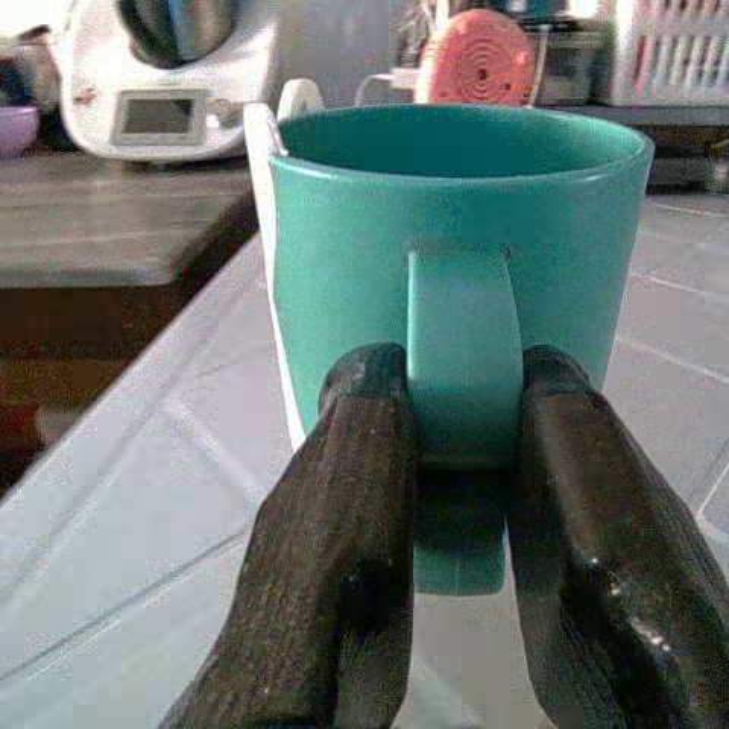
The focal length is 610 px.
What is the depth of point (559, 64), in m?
0.738
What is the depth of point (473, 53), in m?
0.672
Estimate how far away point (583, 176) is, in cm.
10.1
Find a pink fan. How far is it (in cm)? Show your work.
Location: (477, 56)
Edges: (422, 55), (536, 57)
Span in pixels = √((536 - 422)² + (57 - 55)²) = 114 px
True span ≈ 12.9 cm
Distance from the camera = focal length · true span / span in pixels = 610 · 12.9 / 114 = 69.0 cm
